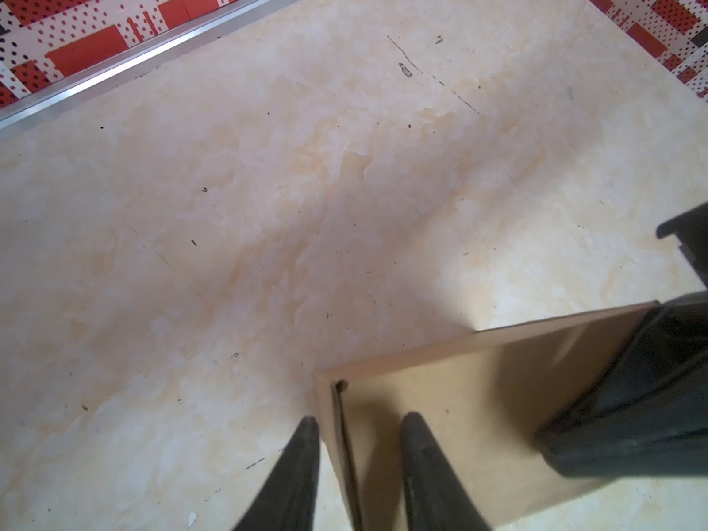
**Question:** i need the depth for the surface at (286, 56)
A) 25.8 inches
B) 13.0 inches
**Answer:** B)

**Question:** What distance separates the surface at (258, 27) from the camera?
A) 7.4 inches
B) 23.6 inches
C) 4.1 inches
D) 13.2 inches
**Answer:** D)

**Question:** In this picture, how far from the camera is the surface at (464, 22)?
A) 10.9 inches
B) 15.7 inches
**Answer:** B)

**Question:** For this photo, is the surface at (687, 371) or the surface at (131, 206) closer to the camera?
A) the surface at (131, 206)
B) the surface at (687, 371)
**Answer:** B)

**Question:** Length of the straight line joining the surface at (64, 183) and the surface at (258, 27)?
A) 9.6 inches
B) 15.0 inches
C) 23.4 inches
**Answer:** A)

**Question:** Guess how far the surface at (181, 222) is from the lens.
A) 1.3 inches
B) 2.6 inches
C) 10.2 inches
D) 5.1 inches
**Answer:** C)

